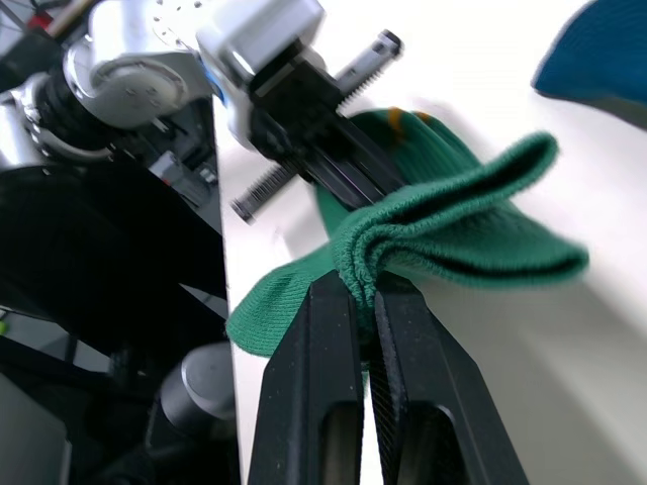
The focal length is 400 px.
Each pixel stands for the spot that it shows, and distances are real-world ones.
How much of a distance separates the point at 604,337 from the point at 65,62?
1.047 ft

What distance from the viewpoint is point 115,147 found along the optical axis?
291 mm

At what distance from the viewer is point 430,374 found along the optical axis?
2.42 inches

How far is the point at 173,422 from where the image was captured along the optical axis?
34.7 centimetres

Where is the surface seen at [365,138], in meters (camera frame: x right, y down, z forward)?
(0.020, -0.048, 0.182)

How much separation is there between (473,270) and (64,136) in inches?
11.23

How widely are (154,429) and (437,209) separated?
0.351 metres

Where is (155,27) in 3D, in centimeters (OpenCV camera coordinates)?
(-9.4, -12.1, 21.9)

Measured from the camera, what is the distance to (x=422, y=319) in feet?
0.230

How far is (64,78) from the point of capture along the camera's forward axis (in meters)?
0.247

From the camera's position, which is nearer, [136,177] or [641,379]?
[641,379]

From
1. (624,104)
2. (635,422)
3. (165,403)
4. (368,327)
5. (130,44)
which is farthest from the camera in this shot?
(165,403)

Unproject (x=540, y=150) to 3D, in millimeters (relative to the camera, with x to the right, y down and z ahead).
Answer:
(45, -19, 80)

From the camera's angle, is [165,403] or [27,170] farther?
[165,403]

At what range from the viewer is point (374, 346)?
0.255 ft

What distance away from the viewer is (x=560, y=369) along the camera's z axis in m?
0.137

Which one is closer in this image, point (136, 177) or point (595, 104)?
point (595, 104)

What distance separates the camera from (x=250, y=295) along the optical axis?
12.8 centimetres

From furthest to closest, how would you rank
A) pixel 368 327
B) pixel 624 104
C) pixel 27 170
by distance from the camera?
pixel 27 170 → pixel 624 104 → pixel 368 327

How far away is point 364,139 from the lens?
7.16 inches

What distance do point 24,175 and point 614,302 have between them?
14.15 inches

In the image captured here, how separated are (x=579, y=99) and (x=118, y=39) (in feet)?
0.805

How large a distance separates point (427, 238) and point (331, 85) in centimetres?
11.3
